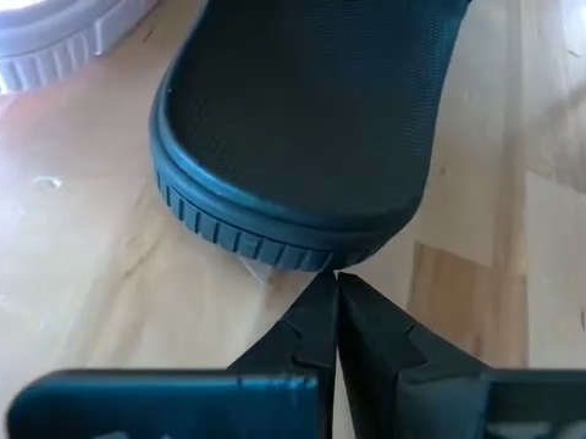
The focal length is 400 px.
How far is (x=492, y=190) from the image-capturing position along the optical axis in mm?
150

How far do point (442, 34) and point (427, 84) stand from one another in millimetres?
29

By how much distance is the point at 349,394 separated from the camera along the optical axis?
3.42 inches

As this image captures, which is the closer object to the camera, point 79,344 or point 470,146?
point 79,344

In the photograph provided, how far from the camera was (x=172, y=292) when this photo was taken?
0.109 meters

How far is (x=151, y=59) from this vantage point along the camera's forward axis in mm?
141

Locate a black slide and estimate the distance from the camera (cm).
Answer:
(304, 122), 10.7 cm

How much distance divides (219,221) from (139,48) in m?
0.083

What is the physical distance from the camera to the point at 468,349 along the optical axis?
0.120m

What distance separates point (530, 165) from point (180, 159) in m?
0.143

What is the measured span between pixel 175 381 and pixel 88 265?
0.084 metres

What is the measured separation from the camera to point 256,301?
0.113 metres

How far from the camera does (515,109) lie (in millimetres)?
174

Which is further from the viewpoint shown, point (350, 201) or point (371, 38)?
point (371, 38)

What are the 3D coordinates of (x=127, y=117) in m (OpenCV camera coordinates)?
(-0.053, -0.033, 0.129)

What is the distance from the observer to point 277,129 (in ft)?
0.339

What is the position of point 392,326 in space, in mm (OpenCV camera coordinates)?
(18, 20, 72)

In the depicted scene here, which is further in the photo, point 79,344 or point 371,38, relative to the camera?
point 371,38
